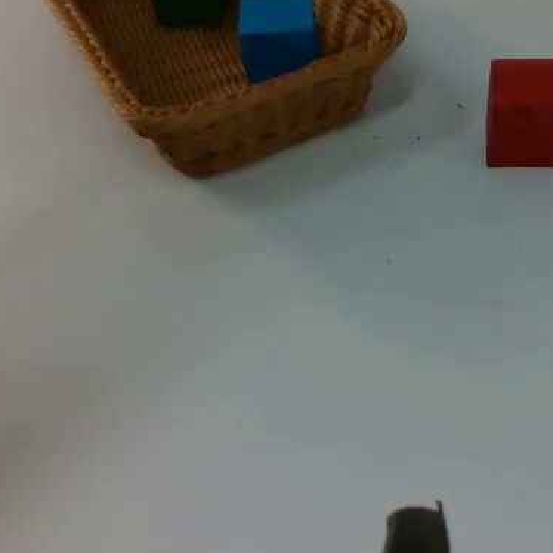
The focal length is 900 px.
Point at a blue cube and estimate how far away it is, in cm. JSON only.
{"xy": [280, 45], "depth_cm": 59.7}
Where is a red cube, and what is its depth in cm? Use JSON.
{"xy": [530, 89], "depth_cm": 56.0}
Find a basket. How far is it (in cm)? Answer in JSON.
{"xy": [175, 82], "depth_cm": 65.2}
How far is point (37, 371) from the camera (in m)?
0.498
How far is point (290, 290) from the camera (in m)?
0.530
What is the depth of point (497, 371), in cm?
48.4
